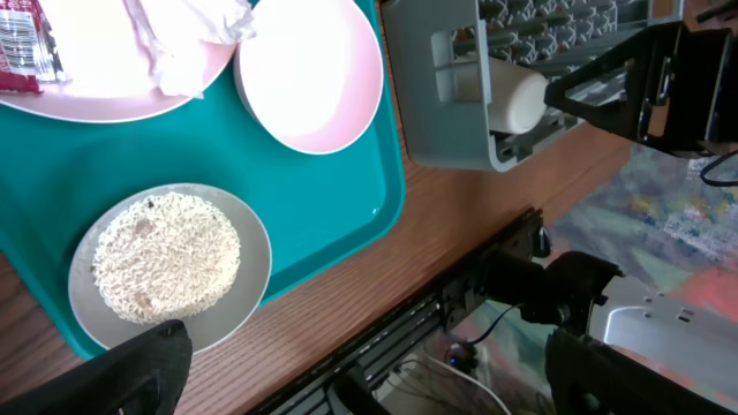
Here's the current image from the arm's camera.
* **jaw tip to the smaller white bowl at pixel (308,69) distance:** 0.26 metres
* **claw alignment to the white napkin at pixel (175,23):** Left 0.12 metres; up 0.07 metres
* **fingertip-to-teal tray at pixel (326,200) distance:** 0.27 metres
* **forward fingertip travel left to the white napkin:** 0.18 metres
